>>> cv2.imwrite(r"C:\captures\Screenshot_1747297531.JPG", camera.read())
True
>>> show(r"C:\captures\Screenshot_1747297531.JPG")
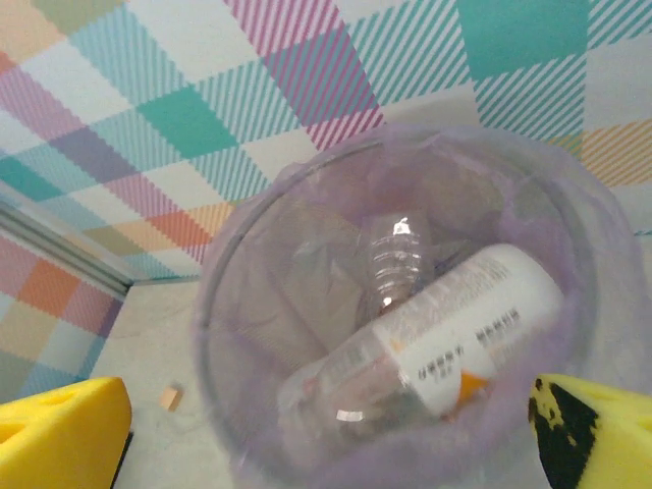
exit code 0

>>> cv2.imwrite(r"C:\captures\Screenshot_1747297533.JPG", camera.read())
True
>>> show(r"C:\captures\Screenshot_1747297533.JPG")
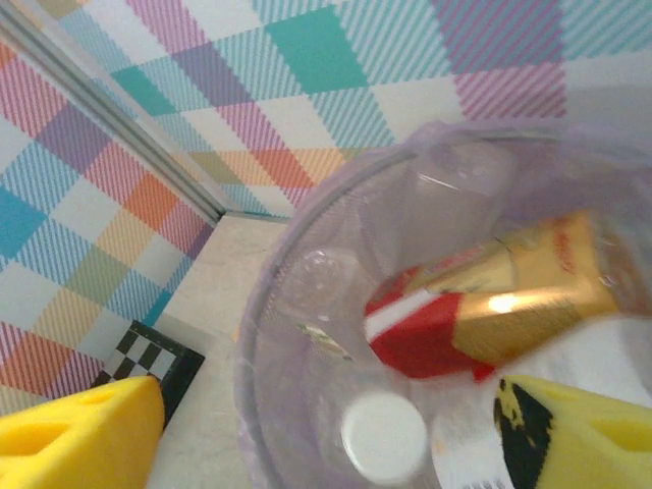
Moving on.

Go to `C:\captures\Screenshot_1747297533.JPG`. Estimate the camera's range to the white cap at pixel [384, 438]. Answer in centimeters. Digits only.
15.3
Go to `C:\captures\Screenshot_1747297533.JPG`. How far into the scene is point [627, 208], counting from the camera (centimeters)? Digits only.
24.7
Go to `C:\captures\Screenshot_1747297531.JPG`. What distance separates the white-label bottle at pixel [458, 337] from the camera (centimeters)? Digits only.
22.1
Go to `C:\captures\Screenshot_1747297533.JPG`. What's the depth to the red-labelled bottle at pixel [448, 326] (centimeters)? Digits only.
21.0
